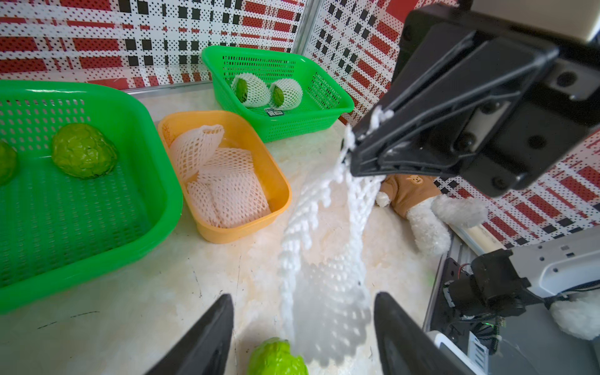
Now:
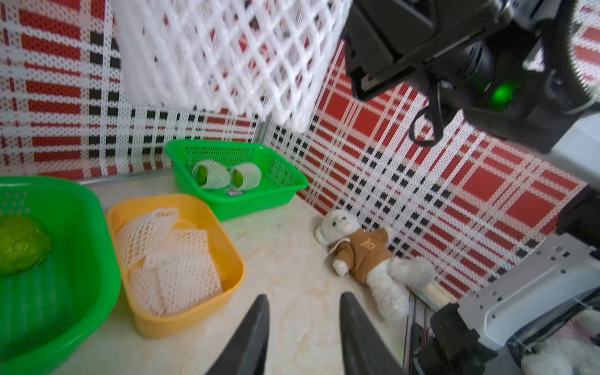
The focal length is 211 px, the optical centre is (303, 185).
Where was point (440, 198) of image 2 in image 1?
hidden
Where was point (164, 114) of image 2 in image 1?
[196, 12]
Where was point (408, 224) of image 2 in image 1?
hidden
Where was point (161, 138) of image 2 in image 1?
[196, 43]
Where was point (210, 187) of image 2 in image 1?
[251, 104]
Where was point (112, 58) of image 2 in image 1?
out of view
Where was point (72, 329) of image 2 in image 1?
[151, 231]
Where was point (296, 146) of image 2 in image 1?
[343, 59]
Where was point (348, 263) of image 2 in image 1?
[390, 196]
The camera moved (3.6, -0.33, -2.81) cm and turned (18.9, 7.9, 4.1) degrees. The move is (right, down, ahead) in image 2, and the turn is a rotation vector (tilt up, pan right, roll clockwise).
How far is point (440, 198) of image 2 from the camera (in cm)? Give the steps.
Same point in image 1: hidden, so can't triangulate
Depth by eye ~ 63.3 cm
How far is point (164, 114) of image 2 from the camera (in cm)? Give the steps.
Same point in image 1: (196, 12)
Lens distortion: small, but non-square pixels can throw off triangulation
Depth by eye ~ 57.0 cm
